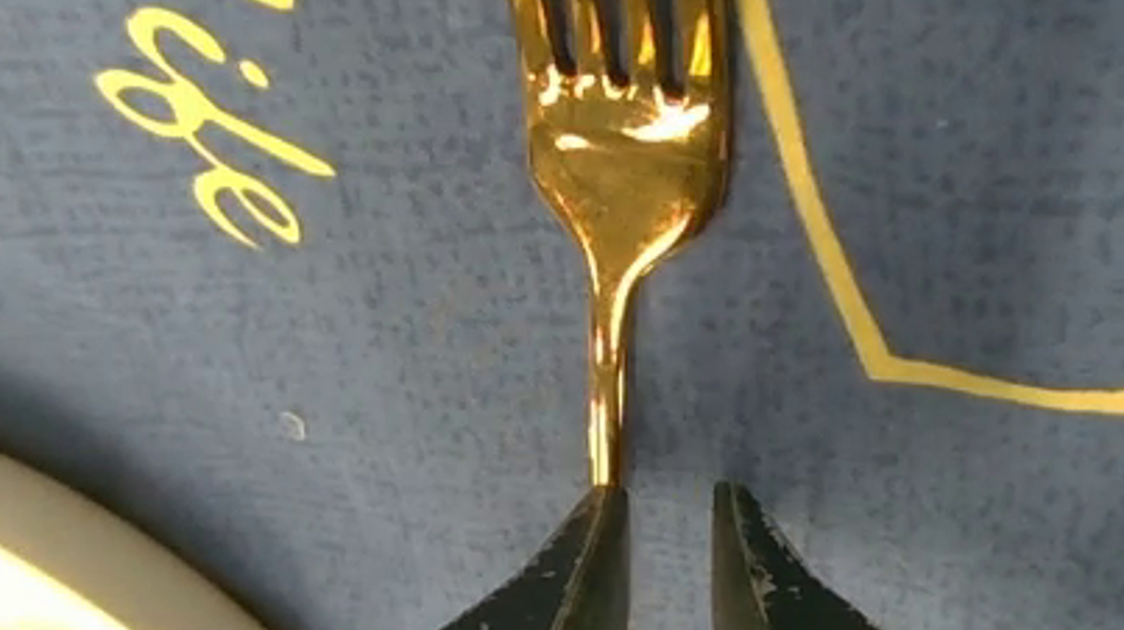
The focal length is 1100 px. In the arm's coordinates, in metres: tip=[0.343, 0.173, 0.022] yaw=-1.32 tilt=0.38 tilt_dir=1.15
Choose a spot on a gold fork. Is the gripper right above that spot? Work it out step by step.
Gold fork: pixel (628, 135)
Where the gripper would land: (671, 489)
Offset right in the image ≈ -0.002 m
Offset up in the image ≈ 0.055 m
Image right, in the arm's axes = (cos(yaw), sin(yaw)) = (cos(-1.32), sin(-1.32)) = (0.248, -0.969)
Image up, in the arm's axes = (-sin(yaw), cos(yaw)) = (0.969, 0.248)
Move = offset right × image right + offset up × image up = -0.002 × (0.248, -0.969) + 0.055 × (0.969, 0.248) = (0.053, 0.016) m
Goal = tip + move = (0.343, 0.173) + (0.053, 0.016) = (0.396, 0.189) m
Length of the move = √(0.053² + 0.016²) = 0.055 m
Lined up (within 0.02 m)? 0.055 ≥ 0.02, so no
